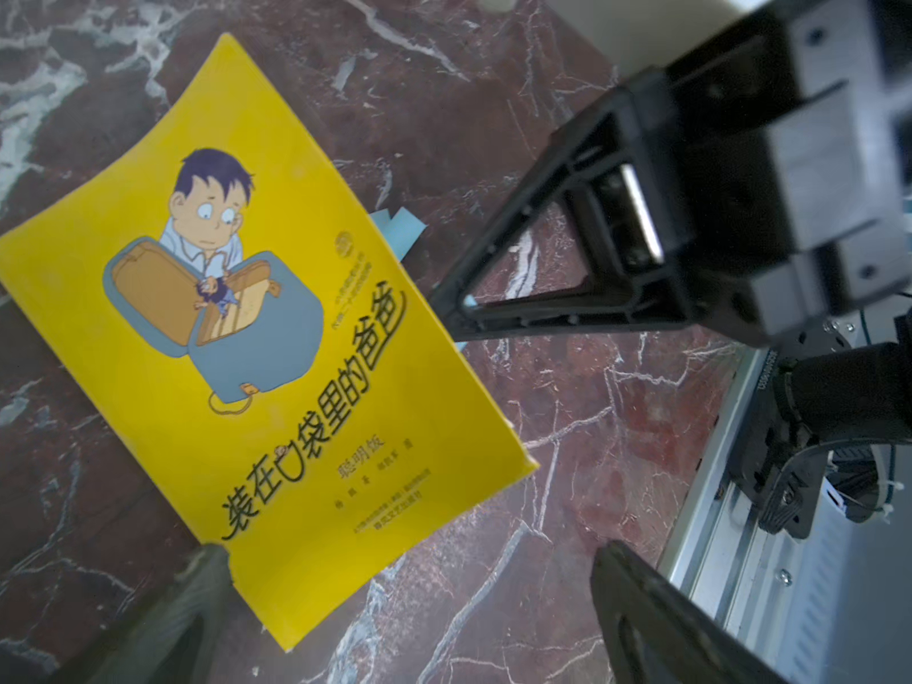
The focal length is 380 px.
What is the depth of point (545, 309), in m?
0.13
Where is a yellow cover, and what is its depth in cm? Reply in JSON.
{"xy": [253, 343], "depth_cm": 16.8}
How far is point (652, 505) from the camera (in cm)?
25.5
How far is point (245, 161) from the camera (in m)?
0.16
